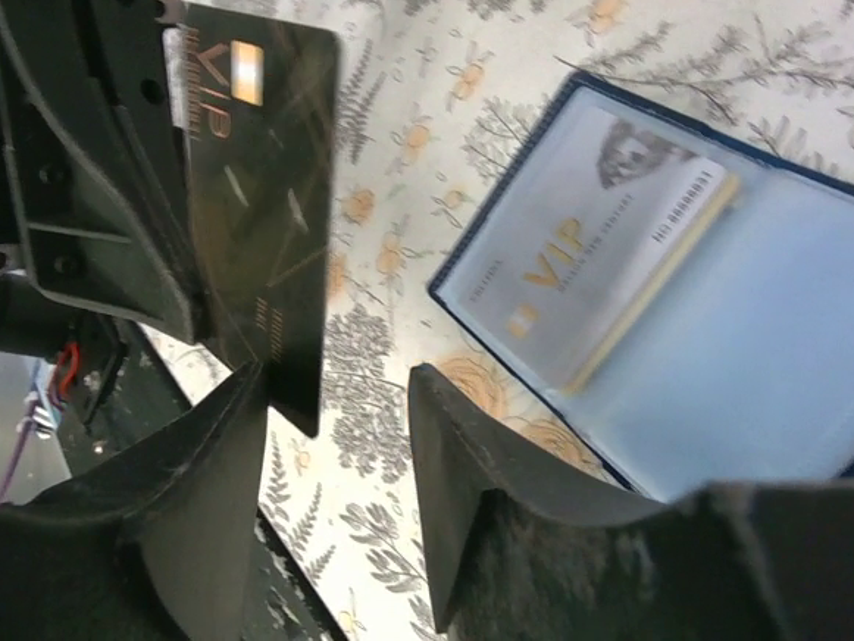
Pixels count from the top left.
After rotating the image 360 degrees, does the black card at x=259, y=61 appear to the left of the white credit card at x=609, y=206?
yes

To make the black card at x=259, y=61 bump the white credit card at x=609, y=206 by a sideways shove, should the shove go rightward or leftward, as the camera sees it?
rightward

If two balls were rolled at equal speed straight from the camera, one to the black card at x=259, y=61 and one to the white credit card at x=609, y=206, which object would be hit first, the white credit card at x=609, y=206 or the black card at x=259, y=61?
the black card

